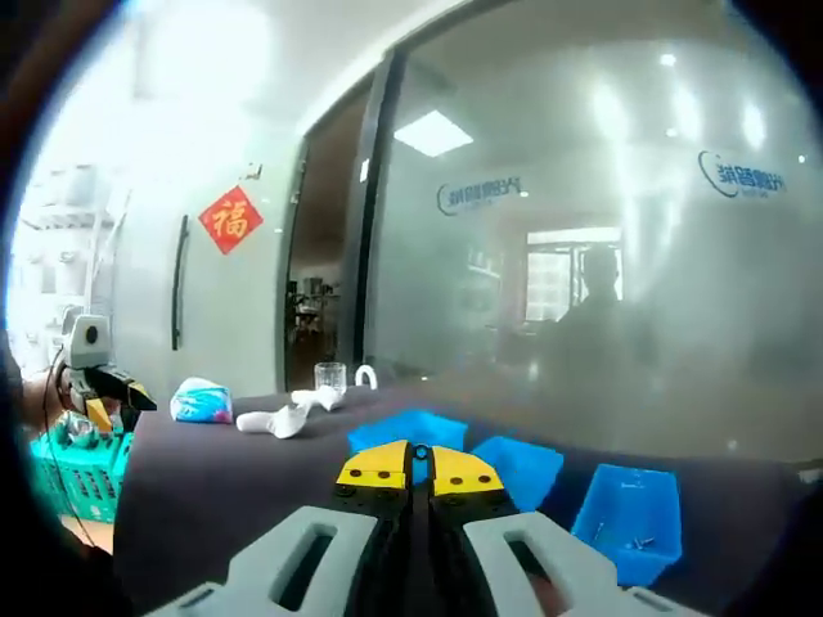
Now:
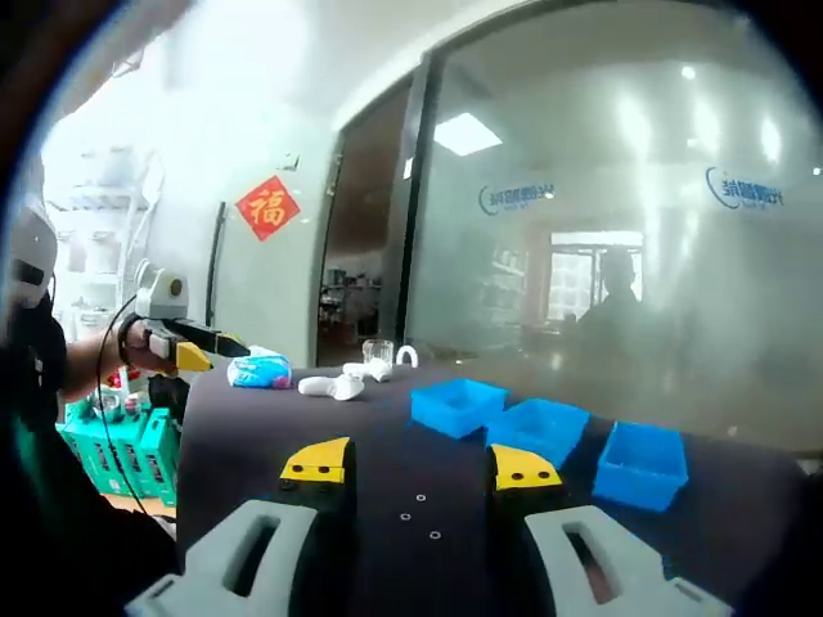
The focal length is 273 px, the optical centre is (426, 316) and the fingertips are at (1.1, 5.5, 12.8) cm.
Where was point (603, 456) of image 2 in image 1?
[583, 510]
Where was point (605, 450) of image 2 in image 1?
[584, 502]
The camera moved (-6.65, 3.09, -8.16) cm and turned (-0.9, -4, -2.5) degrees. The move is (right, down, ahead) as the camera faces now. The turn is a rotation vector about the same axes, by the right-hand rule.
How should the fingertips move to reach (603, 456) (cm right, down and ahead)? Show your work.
Same point in image 1: (583, 510)
Lens distortion: too large to triangulate
Depth by eye ≈ 24.0 cm
Right of the camera ≈ 20.9 cm
Down from the camera ≈ 16.5 cm
From the fingertips = (right, down, depth) - fingertips = (20.9, 16.5, 24.0) - (1.1, 5.5, 12.8) = (19.8, 11.0, 11.2) cm
Between the fingers? no
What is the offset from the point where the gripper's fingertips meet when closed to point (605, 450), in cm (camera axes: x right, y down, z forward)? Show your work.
Same point in image 1: (584, 502)
Lens distortion: too large to triangulate
Depth by eye ≈ 25.2 cm
Right of the camera ≈ 21.9 cm
Down from the camera ≈ 16.4 cm
From the fingertips = (right, down, depth) - fingertips = (21.9, 16.4, 25.2) - (1.1, 5.5, 12.8) = (20.8, 10.9, 12.4) cm
Between the fingers? no
